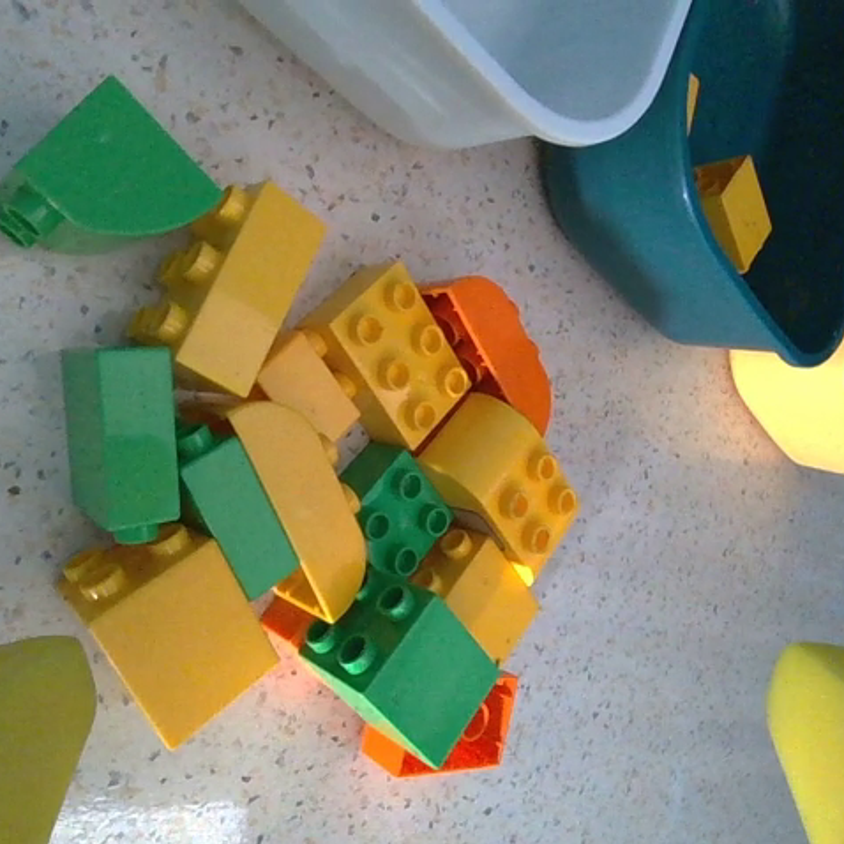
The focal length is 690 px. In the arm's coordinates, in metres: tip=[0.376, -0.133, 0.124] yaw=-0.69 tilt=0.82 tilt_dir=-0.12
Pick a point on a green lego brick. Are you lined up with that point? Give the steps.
Green lego brick: at (106, 180)
Where the gripper would land if lowered vertically: (189, 556)
Error right in the image ≈ -0.016 m
Error up in the image ≈ 0.080 m
Image right, in the arm's axes = (cos(yaw), sin(yaw)) = (cos(-0.69), sin(-0.69)) = (0.771, -0.637)
Image up, in the arm's axes = (-sin(yaw), cos(yaw)) = (0.637, 0.771)
Move = error right × image right + error up × image up = -0.016 × (0.771, -0.637) + 0.080 × (0.637, 0.771) = (0.039, 0.072) m
New position = tip + move = (0.376, -0.133) + (0.039, 0.072) = (0.415, -0.061) m
Length of the move = √(0.039² + 0.072²) = 0.082 m
Lined up (within 0.02 m)? 0.082 ≥ 0.02, so no
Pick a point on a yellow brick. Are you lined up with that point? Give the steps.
Yellow brick: at (161, 604)
Where the gripper would land if lowered vertically: (189, 556)
Error right in the image ≈ -0.007 m
Error up in the image ≈ -0.009 m
Image right, in the arm's axes = (cos(yaw), sin(yaw)) = (cos(-0.69), sin(-0.69)) = (0.771, -0.637)
Image up, in the arm's axes = (-sin(yaw), cos(yaw)) = (0.637, 0.771)
Move = error right × image right + error up × image up = -0.007 × (0.771, -0.637) + (-0.009) × (0.637, 0.771) = (-0.011, -0.002) m
New position = tip + move = (0.376, -0.133) + (-0.011, -0.002) = (0.365, -0.135) m
Length of the move = √((-0.011)² + (-0.002)²) = 0.011 m
Lined up (within 0.02 m)? 0.011 < 0.02, so yes
